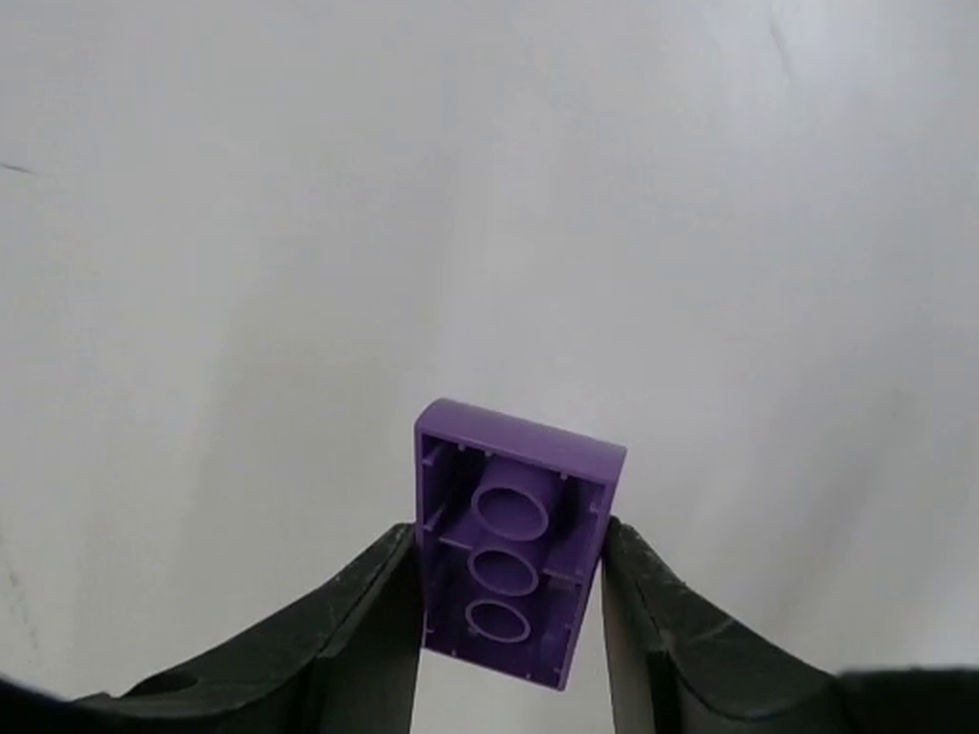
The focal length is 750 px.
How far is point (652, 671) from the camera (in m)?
0.076
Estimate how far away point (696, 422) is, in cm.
21.4
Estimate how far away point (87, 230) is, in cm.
26.7
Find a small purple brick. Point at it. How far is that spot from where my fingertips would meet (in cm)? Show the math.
Where the fingertips would meet: at (510, 541), depth ≈ 14.9 cm
Small purple brick: at (516, 495), depth ≈ 12.0 cm
Forward = object depth - fingertip depth = 12.0 - 14.9 = -2.9 cm
Right of the fingertips ≈ 0.2 cm
Down from the fingertips ≈ -1.0 cm
Total distance = √(forward² + right² + down²) = √((-2.9)² + 0.2² + (-1.0)²) = 3.1 cm
